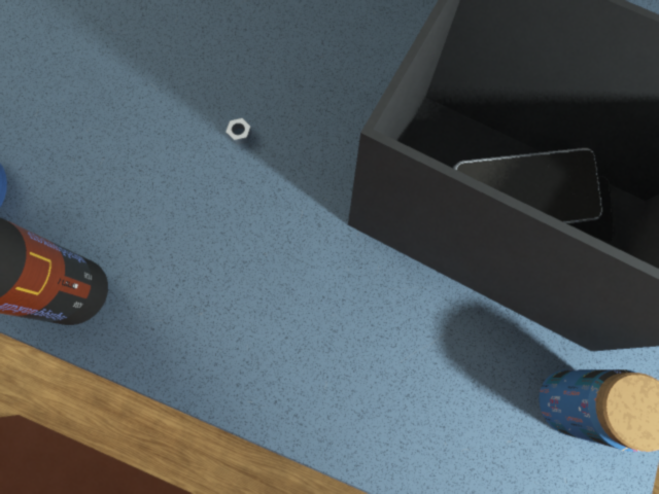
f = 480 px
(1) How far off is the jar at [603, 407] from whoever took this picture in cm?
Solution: Roughly 38.6 cm
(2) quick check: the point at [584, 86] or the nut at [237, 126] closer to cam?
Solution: The point at [584, 86]
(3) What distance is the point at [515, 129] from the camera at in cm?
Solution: Roughly 56.1 cm
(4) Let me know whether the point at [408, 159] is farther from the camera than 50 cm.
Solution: No
